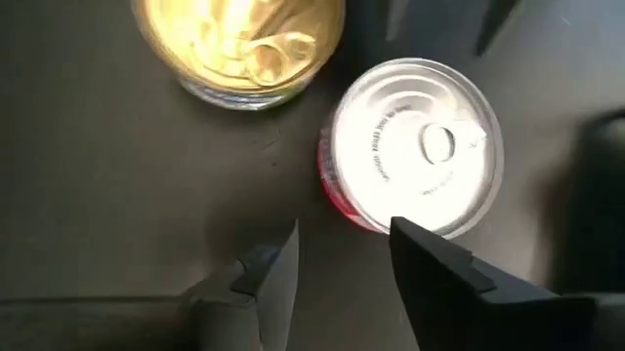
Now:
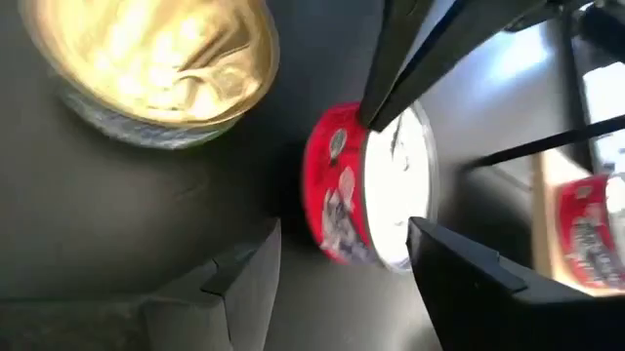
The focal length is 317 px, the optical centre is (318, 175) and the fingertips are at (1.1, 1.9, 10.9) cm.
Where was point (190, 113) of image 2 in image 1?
[262, 79]
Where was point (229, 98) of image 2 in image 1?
[295, 63]
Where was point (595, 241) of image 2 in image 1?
out of view
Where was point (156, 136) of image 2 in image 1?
[237, 102]
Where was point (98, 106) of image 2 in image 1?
[190, 80]
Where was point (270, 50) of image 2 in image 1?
[337, 7]
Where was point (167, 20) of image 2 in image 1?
out of view
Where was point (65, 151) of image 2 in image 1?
[176, 118]
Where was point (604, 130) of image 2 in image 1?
out of view
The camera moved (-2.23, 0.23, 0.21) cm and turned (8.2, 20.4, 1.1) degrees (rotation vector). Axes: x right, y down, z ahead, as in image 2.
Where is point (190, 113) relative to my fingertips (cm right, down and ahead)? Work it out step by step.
Match in image 1: (262, 79)
Lens distortion: small
Corrected for the turn = (262, 79) rotated by (-8.2, -20.4, -1.1) degrees = (135, 120)
Disparity in x = 135 − 190 = -55 px
Pixels from centre = 135 − 318 = -183 px
Depth = (focal length × move right − pixels from centre × move ahead) / disparity = (317 × (-2.23) − (-183) × 0.21) / (-55) = (-706.91 − (-38.43)) / (-55) = -668.48 / (-55) = 12.2 cm
Right of the camera = (x − centre x) × depth / focal length = (190 − 318) × 12.2 / 317 = -4.9 cm
Down from the camera = (y − centre y) × depth / focal length = (113 − 175) × 12.2 / 317 = -2.4 cm
From the fingertips = (right, down, depth) − fingertips = (-4.9, -2.4, 12.2) − (1.1, 1.9, 10.9) = (-6.0, -4.3, 1.3) cm
Between the fingers? no
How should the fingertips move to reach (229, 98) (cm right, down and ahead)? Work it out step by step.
Match in image 1: (295, 63)
Lens distortion: small
Corrected for the turn = (295, 63) rotated by (-8.2, -20.4, -1.1) degrees = (175, 106)
Disparity in x = 175 − 229 = -54 px
Pixels from centre = 175 − 318 = -143 px
Depth = (focal length × move right − pixels from centre × move ahead) / disparity = (317 × (-2.23) − (-143) × 0.21) / (-54) = (-706.91 − (-30.03)) / (-54) = -676.88 / (-54) = 12.5 cm
Right of the camera = (x − centre x) × depth / focal length = (229 − 318) × 12.5 / 317 = -3.5 cm
Down from the camera = (y − centre y) × depth / focal length = (98 − 175) × 12.5 / 317 = -3.0 cm
From the fingertips = (right, down, depth) − fingertips = (-3.5, -3.0, 12.5) − (1.1, 1.9, 10.9) = (-4.6, -4.9, 1.6) cm
Between the fingers? no
